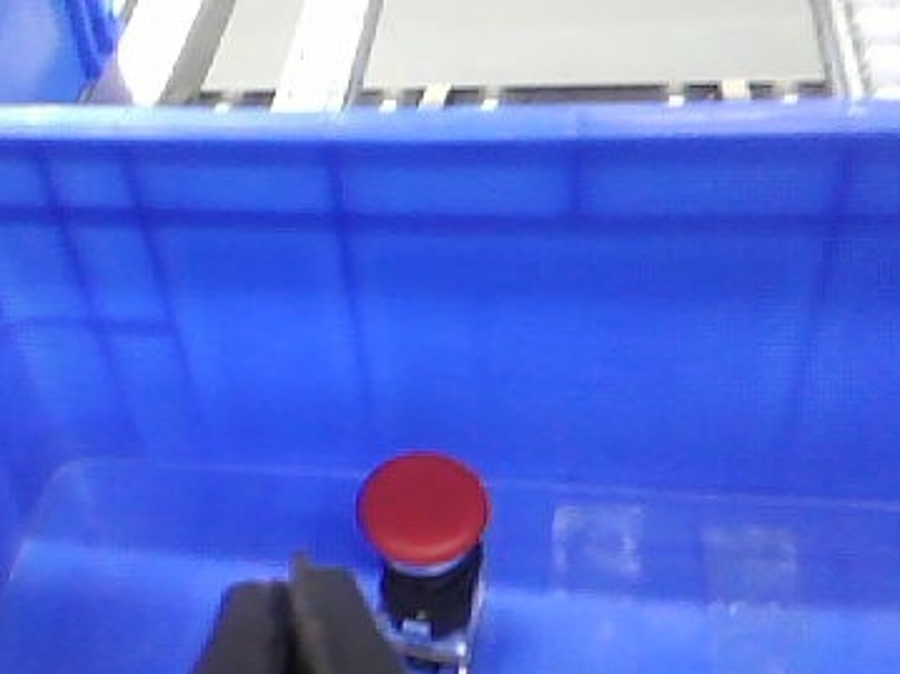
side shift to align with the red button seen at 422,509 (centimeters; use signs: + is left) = -4
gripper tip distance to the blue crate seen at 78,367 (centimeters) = 33
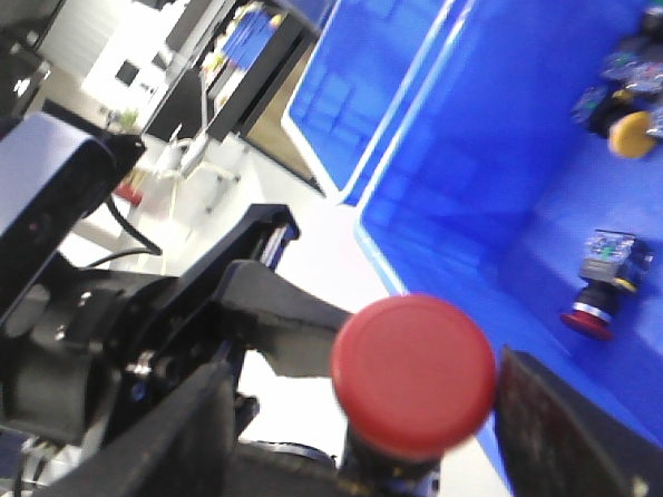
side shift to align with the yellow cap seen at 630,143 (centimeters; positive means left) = -22
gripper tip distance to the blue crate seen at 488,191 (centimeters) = 42
